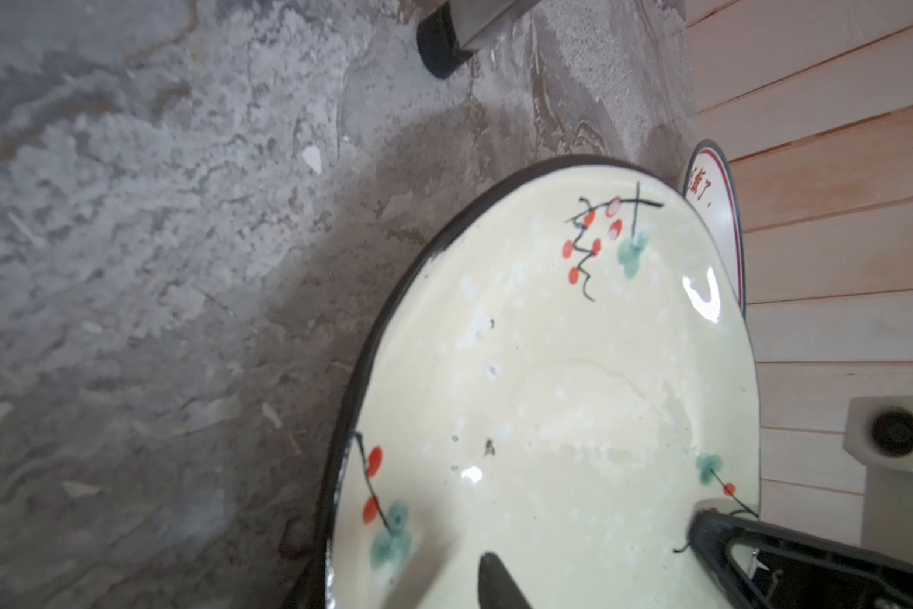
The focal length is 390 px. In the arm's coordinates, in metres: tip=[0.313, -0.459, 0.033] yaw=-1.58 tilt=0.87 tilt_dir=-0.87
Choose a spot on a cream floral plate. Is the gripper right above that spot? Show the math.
Cream floral plate: pixel (550, 417)
Going straight down, the gripper lands at: (404, 571)
Offset right in the image ≈ 0.060 m
Offset up in the image ≈ 0.031 m
Image right, in the arm's axes = (cos(yaw), sin(yaw)) = (cos(-1.58), sin(-1.58)) = (-0.009, -1.000)
Image up, in the arm's axes = (-sin(yaw), cos(yaw)) = (1.000, -0.009)
Move = offset right × image right + offset up × image up = 0.060 × (-0.009, -1.000) + 0.031 × (1.000, -0.009) = (0.030, -0.060) m
Goal = tip + move = (0.313, -0.459) + (0.030, -0.060) = (0.343, -0.519) m
Distance to move = √(0.030² + (-0.060)²) = 0.067 m
Lined up (within 0.02 m)? 0.067 ≥ 0.02, so no
